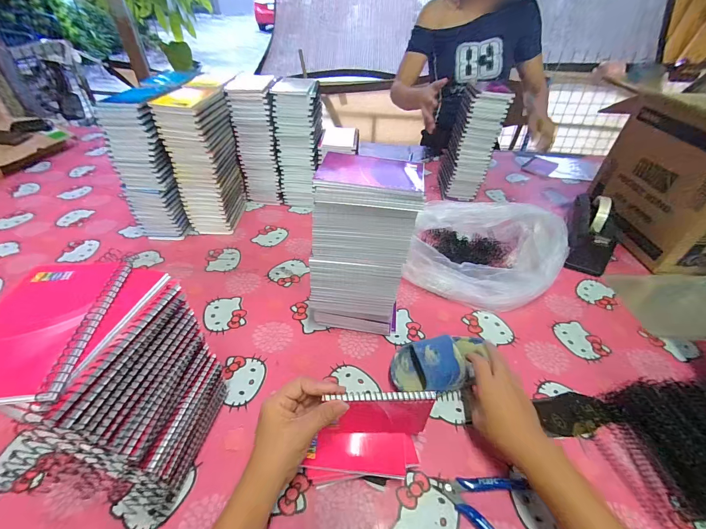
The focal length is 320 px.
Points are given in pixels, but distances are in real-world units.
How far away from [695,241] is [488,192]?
461 mm

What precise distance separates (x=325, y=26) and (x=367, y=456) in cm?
181.4

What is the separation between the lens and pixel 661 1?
1.47m

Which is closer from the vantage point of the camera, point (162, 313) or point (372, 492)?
point (162, 313)

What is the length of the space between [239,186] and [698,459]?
94.8cm

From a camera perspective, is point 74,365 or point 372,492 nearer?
point 74,365

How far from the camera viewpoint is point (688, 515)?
1.210 feet

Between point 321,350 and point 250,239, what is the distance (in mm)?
355

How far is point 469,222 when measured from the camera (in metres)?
0.75

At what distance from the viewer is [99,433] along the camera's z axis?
246 mm

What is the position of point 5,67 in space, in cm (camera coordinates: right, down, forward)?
(-143.8, -81.7, 130.3)

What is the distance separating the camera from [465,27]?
1.16m

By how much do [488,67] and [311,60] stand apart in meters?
0.92

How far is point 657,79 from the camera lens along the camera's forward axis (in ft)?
5.25

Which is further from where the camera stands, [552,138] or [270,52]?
[270,52]

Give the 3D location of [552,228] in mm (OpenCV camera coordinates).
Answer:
(413, -75, 654)

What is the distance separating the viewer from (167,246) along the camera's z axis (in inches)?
28.39

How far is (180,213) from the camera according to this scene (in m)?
0.72

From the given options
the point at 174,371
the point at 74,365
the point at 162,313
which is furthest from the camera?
the point at 174,371

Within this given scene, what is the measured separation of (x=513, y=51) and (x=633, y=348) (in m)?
1.11

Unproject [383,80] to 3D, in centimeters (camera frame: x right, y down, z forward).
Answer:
(16.3, -97.6, 167.0)

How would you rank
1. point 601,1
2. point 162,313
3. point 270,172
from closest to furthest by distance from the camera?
point 162,313, point 270,172, point 601,1

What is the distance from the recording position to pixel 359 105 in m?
1.71
